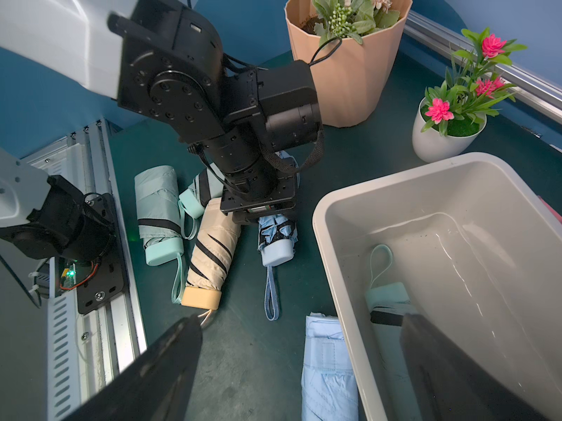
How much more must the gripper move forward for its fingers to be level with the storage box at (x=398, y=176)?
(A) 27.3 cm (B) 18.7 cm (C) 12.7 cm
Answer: (B)
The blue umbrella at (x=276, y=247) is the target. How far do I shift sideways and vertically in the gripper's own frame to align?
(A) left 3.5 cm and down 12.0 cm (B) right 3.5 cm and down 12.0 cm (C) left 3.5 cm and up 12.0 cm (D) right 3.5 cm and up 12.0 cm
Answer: (A)
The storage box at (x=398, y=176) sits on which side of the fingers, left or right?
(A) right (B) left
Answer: (A)
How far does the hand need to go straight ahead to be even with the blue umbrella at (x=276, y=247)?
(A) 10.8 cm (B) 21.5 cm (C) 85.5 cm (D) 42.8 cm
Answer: (B)
